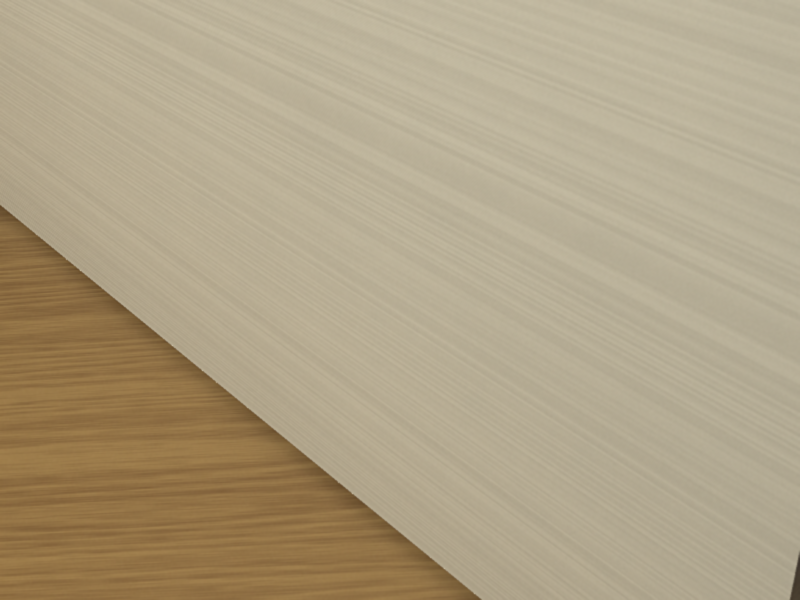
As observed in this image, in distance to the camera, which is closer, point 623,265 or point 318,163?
point 623,265

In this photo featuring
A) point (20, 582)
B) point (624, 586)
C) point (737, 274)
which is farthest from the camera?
point (20, 582)

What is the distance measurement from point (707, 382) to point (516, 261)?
3.4 cm

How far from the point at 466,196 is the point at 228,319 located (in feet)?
0.340

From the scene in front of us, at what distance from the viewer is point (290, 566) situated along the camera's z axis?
0.236m

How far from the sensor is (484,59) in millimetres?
155

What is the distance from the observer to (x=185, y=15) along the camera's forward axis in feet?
0.703

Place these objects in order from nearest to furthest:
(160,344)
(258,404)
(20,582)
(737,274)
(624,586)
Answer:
1. (737,274)
2. (624,586)
3. (20,582)
4. (258,404)
5. (160,344)

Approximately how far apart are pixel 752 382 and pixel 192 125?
0.433 feet

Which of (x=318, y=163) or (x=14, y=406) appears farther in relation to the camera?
(x=14, y=406)

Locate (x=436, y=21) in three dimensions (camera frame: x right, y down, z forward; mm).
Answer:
(5, -38, 159)

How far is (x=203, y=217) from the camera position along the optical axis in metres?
0.247

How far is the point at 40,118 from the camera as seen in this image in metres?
0.299

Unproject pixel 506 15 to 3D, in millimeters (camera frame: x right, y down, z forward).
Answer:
(14, -37, 148)

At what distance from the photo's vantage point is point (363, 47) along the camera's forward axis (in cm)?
17.5

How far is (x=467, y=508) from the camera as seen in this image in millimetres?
212

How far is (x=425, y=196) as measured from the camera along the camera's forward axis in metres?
0.179

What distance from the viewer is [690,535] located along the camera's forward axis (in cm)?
16.5

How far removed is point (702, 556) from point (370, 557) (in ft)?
0.292

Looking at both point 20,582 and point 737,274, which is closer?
point 737,274

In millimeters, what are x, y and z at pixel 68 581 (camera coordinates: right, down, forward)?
(-68, 58, 237)

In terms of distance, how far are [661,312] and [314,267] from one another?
8.5 cm

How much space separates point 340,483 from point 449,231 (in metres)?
0.091
